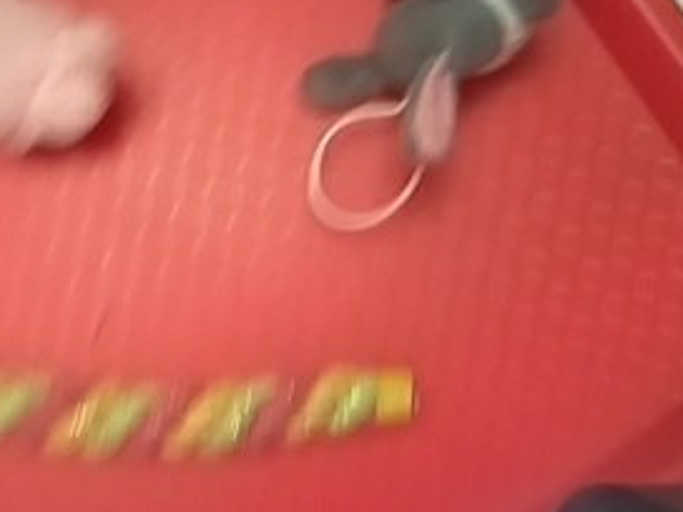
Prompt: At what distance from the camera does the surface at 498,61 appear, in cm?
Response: 22.6

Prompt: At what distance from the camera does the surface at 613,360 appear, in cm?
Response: 24.8

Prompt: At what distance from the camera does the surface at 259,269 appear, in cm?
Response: 23.8

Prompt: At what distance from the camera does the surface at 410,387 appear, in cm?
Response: 23.3

